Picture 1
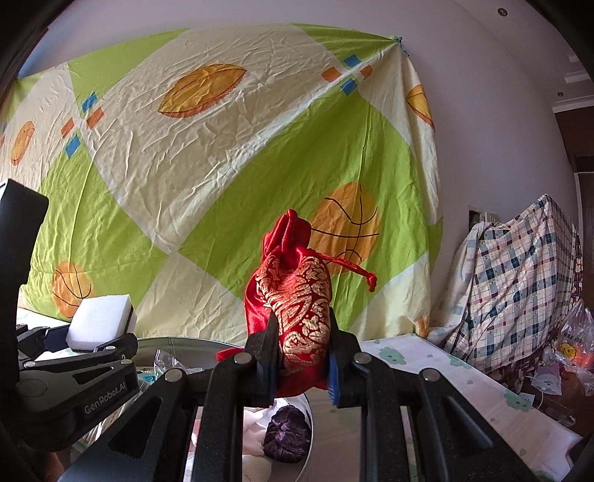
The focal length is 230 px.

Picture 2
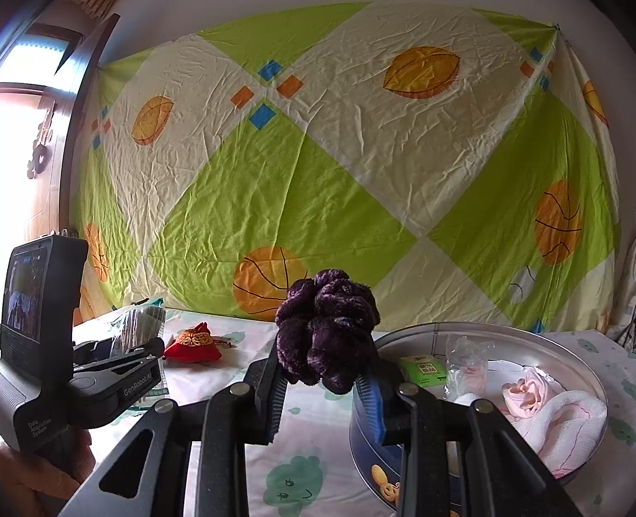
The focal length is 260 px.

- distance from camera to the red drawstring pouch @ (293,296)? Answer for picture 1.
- 4.1 inches.
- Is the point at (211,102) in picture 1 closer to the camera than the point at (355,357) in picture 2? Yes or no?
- No.
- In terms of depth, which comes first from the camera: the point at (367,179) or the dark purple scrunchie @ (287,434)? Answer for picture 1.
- The dark purple scrunchie @ (287,434).
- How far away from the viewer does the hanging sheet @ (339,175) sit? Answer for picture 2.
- 15.0 inches.
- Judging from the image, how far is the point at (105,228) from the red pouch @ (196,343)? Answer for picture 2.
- 19.2 inches.
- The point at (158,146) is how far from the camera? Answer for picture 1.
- 11.6 inches.
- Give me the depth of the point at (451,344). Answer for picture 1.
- 16.9 inches.
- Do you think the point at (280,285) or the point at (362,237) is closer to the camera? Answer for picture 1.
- The point at (280,285).
